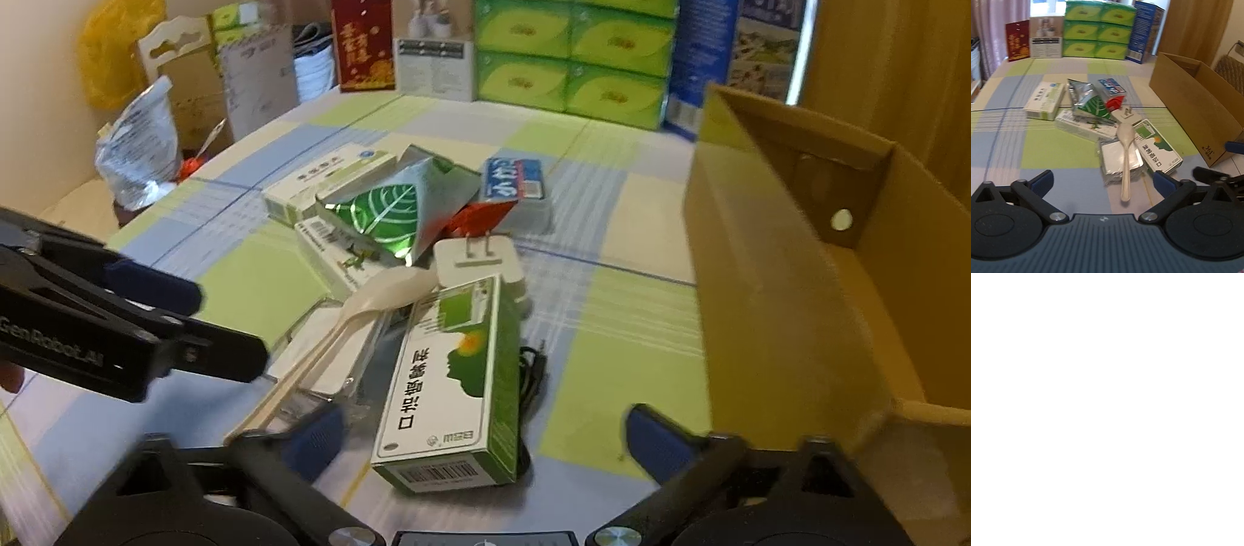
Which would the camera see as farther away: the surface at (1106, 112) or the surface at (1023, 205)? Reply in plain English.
Between the surface at (1106, 112) and the surface at (1023, 205), the one lying at greater depth is the surface at (1106, 112).
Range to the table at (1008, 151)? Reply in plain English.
Measured from the camera, the table at (1008, 151) is 25.9 centimetres away.
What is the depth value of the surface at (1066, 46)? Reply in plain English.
The camera sees the surface at (1066, 46) at a depth of 52.7 centimetres.
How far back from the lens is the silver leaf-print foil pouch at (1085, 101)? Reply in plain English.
In camera coordinates, the silver leaf-print foil pouch at (1085, 101) has a depth of 30.7 centimetres.
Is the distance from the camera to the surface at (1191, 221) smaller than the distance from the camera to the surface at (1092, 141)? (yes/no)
yes
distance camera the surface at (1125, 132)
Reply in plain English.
Relative to the camera, the surface at (1125, 132) sits at a depth of 27.3 centimetres.
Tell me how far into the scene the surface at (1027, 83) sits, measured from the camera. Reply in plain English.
The surface at (1027, 83) is at a depth of 41.1 centimetres.
